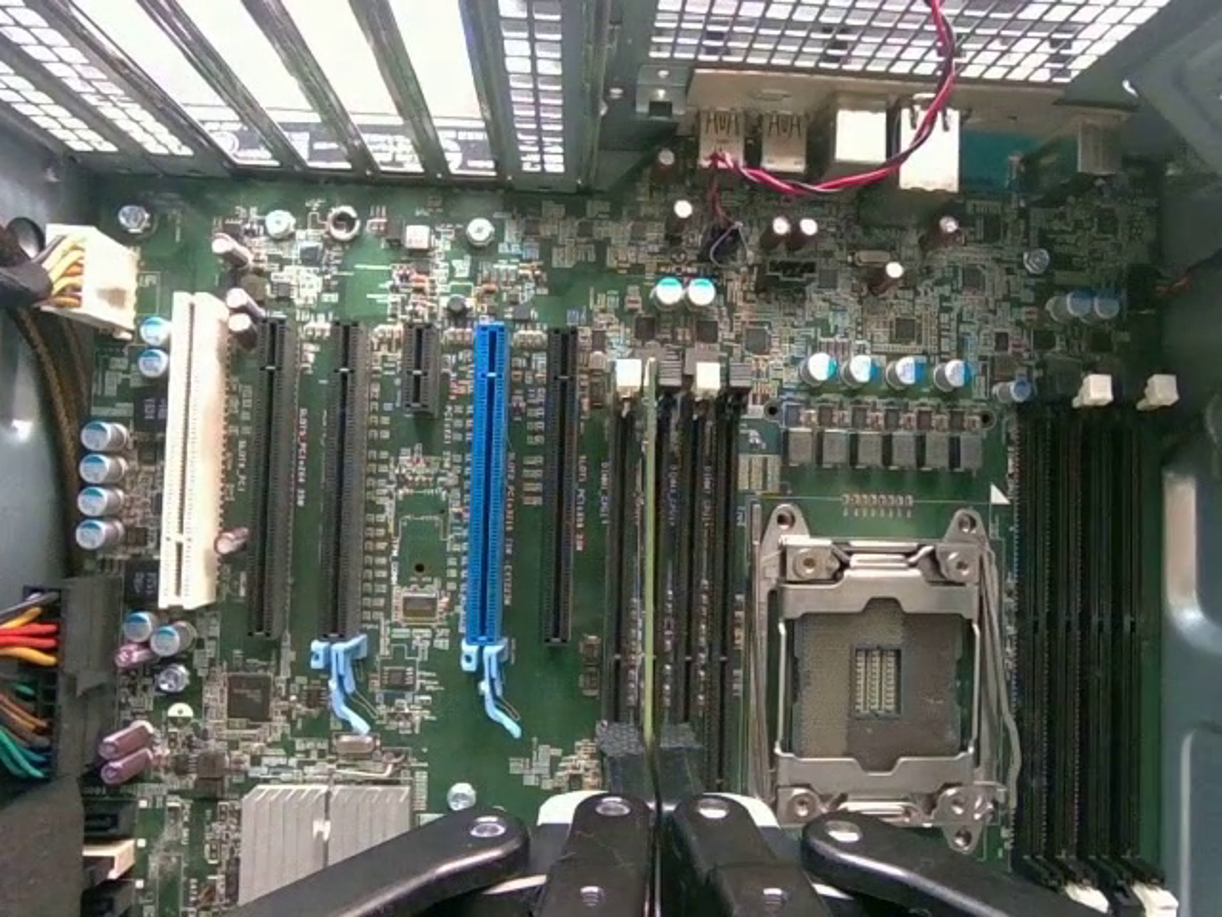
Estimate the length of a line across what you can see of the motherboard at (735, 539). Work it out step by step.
Real size ≈ 29.7 cm
Edge pixels: (97, 548), (1108, 534)
Apparent size = √((1108 − 97)² + (548 − 534)²) = 1011 px
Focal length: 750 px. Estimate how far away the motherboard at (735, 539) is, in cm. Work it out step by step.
Depth = focal length × real size ÷ apparent size = 750 × 29.7 ÷ 1011 = 22.0 cm
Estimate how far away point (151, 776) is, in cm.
21.2
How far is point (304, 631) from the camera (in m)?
0.22
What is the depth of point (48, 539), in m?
0.21
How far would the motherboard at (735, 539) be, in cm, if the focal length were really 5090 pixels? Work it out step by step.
Depth = focal length × real size ÷ apparent size = 5090 × 29.7 ÷ 1011 = 149.5 cm
